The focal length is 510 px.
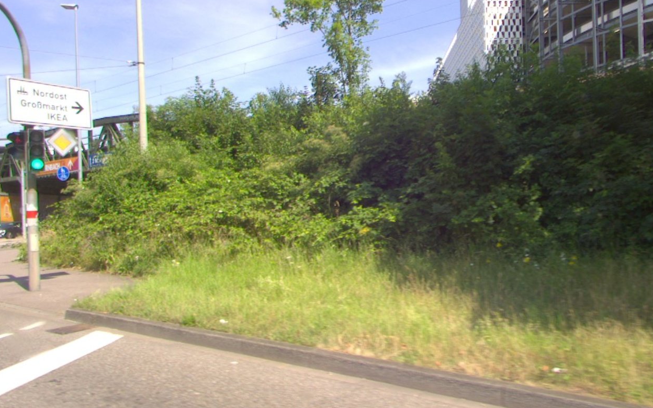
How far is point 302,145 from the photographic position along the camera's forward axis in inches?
549

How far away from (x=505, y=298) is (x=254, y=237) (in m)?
6.46

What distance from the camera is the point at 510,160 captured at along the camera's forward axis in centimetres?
1008

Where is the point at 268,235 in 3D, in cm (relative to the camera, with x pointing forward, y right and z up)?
(1172, -128, -69)

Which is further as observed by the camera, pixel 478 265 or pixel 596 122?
pixel 596 122

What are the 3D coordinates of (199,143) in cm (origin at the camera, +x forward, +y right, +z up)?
(2208, -522, 239)

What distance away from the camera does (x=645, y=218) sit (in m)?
8.78

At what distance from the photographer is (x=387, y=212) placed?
10169 mm

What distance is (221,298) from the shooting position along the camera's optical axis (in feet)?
26.1

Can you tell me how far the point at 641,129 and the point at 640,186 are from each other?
395 cm

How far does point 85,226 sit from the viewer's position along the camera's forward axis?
1616 cm

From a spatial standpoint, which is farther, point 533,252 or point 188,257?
point 188,257

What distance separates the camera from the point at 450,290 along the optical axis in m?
7.60

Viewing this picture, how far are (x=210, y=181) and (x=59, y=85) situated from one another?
5.00 m

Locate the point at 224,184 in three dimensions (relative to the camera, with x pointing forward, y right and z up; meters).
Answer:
(15.52, -2.96, 0.54)

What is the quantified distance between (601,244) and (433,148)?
4.22 meters

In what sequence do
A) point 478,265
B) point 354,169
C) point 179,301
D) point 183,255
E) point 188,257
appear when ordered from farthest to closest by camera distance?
point 183,255 > point 354,169 > point 188,257 > point 478,265 > point 179,301

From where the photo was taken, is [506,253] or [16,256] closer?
[506,253]

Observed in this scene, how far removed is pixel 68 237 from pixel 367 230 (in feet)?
32.7

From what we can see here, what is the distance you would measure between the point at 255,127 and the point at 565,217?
1264 cm

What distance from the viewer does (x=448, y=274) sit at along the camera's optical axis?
8234 mm

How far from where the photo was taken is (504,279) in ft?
26.0

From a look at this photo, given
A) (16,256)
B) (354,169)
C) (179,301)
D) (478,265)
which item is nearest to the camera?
(179,301)
